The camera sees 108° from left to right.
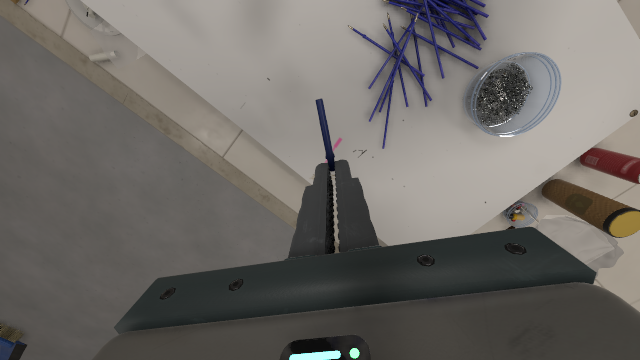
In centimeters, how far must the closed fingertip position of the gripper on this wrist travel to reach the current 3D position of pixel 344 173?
3.8

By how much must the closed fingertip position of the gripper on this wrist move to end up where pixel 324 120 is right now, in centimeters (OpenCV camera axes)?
(-0.9, -4.2, -2.4)

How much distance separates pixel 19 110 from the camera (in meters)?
0.74

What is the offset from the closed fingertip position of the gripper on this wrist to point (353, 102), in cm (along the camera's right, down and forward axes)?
(3.2, -9.7, 10.0)

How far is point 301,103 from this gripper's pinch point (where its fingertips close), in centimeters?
14.6

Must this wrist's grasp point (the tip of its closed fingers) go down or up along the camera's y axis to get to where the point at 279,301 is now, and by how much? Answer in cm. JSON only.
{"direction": "down", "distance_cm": 3.9}

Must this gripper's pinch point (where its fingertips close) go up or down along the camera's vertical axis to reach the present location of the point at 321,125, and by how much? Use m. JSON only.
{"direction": "up", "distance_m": 0.038}

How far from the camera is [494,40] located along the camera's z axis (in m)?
0.28

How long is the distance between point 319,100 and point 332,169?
0.06 meters

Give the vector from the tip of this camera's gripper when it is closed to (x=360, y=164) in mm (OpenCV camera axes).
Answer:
(47, -17, 133)

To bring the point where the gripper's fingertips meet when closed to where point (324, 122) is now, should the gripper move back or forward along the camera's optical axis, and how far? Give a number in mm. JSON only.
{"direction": "back", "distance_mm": 23}

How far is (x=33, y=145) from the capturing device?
2.564ft

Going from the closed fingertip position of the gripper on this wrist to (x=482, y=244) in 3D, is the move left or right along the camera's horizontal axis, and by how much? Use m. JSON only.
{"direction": "right", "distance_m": 0.035}

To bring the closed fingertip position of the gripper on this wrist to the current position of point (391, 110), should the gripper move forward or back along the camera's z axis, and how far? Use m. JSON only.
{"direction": "forward", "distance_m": 0.102}

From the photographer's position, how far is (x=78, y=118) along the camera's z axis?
739 mm

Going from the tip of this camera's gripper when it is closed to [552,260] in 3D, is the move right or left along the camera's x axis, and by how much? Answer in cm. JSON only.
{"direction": "right", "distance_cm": 4.7}

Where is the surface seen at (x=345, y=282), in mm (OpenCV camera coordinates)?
(7, 29, 66)

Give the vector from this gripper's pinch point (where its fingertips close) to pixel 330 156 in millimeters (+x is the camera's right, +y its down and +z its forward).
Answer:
(-4, -14, -13)
